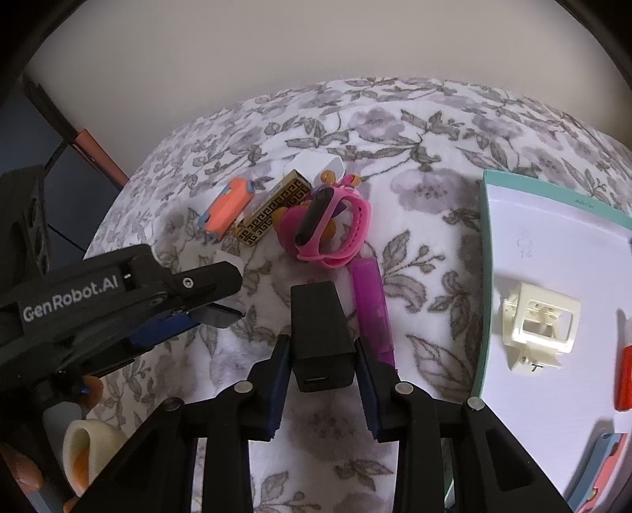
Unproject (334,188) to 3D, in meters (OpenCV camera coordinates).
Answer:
(0.009, -0.058, 0.150)

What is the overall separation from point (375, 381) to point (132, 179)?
78.4 centimetres

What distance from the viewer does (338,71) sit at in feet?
1.08

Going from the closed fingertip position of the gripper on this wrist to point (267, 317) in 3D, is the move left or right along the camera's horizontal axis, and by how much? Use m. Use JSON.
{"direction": "left", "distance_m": 0.042}

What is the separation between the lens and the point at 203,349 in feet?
0.61

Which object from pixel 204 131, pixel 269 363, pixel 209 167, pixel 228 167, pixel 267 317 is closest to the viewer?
pixel 269 363

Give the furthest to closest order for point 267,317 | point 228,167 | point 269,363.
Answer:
point 228,167 → point 267,317 → point 269,363

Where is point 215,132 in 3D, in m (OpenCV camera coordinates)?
(-0.216, -0.300, 0.399)

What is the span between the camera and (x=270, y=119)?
1.095ft

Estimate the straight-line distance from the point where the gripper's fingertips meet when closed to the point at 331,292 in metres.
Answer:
0.03

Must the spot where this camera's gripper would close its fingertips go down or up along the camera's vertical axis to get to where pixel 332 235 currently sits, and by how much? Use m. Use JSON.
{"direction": "up", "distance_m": 0.069}

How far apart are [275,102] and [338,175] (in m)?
0.31

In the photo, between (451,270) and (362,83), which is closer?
(451,270)

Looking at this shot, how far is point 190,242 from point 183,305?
0.19 m

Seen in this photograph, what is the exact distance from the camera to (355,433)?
128 mm

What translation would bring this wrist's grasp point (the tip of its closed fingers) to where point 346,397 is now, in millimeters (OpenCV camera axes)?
(15, 38, 10)

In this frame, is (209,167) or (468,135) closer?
(468,135)

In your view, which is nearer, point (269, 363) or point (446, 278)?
point (269, 363)

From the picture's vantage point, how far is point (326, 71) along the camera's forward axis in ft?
1.10

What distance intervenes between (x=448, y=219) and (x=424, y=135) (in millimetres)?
119

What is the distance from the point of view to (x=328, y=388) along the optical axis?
131 millimetres

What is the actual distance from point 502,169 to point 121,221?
66.6 centimetres

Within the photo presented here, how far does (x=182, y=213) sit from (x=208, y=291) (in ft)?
0.76

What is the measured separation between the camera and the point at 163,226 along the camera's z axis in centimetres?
28.8

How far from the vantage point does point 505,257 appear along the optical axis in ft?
0.46

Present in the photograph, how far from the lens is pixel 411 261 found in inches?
6.48

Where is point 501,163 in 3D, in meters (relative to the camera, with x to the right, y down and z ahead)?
(0.179, -0.114, 0.171)
